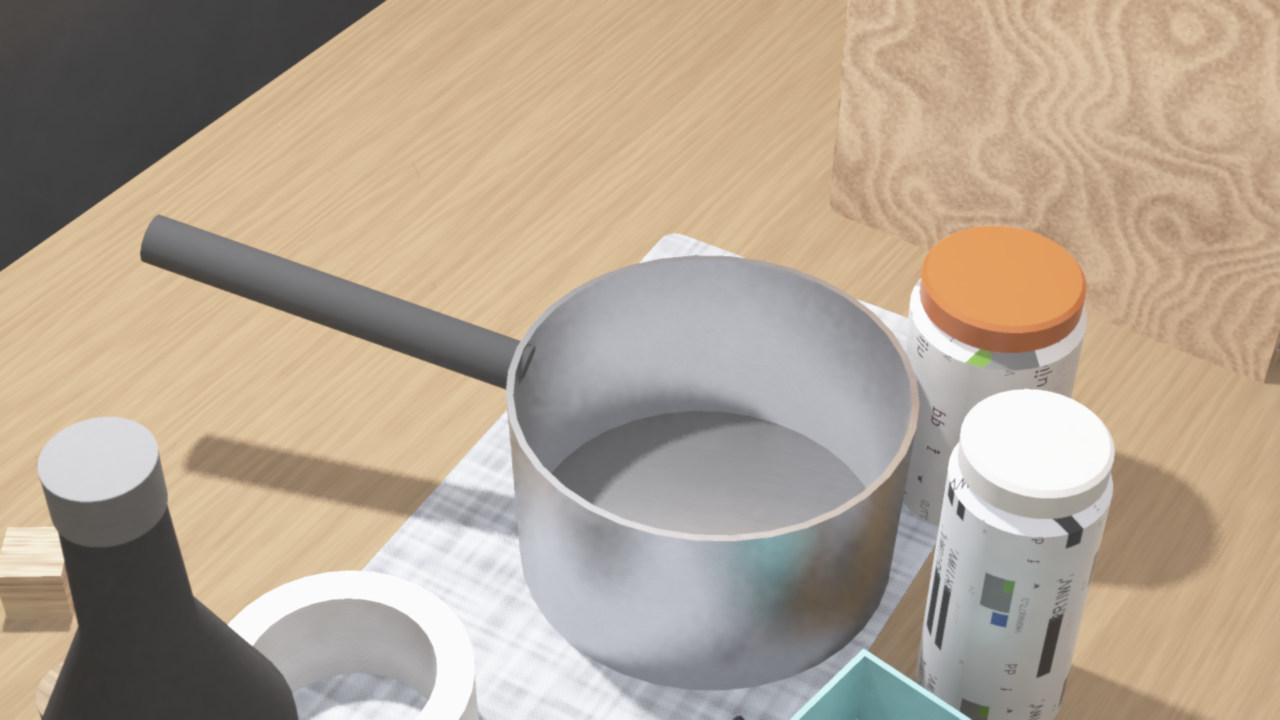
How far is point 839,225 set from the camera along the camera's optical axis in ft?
3.484

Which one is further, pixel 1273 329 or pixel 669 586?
pixel 1273 329

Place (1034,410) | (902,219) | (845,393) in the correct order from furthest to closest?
(902,219)
(845,393)
(1034,410)

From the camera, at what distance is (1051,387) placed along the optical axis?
33.07 inches

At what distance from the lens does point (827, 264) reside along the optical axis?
103.8 cm

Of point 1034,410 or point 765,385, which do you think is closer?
point 1034,410

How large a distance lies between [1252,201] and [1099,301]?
0.107m

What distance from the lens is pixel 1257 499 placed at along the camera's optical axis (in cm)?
91.9

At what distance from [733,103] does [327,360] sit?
0.975 feet

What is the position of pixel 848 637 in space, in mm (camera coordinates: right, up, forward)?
(88, -117, 851)

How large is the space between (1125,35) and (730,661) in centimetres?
33.4

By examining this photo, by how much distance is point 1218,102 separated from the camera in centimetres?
89.9

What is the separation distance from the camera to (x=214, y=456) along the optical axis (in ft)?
3.064

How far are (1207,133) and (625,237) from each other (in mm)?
302

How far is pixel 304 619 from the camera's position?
810 millimetres

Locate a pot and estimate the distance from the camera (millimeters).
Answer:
[664,445], 935 millimeters

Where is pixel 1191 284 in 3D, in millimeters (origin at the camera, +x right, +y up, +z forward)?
(264, 36, 965)

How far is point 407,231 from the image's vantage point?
1.055 meters
